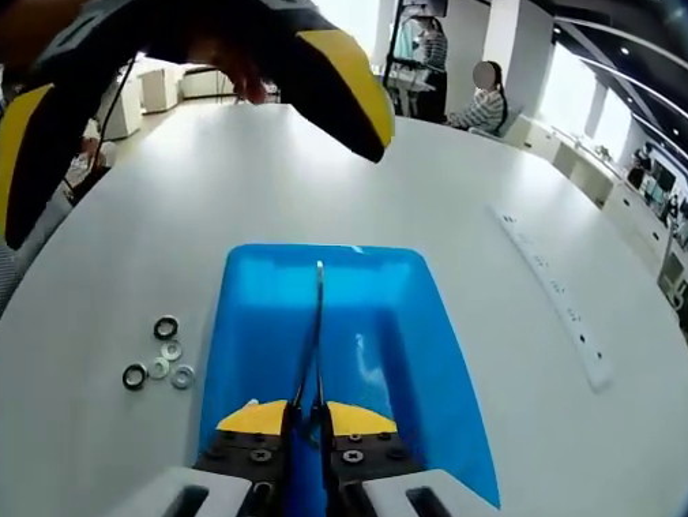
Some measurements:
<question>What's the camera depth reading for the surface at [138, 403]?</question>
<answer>around 12.4 cm</answer>
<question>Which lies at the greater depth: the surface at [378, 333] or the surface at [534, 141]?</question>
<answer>the surface at [534, 141]</answer>
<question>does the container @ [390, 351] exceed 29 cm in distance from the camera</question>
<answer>no</answer>
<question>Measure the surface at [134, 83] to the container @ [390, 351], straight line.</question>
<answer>around 380.3 cm</answer>
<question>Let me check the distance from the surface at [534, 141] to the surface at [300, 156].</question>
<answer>around 341.2 cm</answer>
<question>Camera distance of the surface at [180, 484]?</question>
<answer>around 4.2 cm</answer>
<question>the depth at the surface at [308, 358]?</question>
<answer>around 17.0 cm</answer>
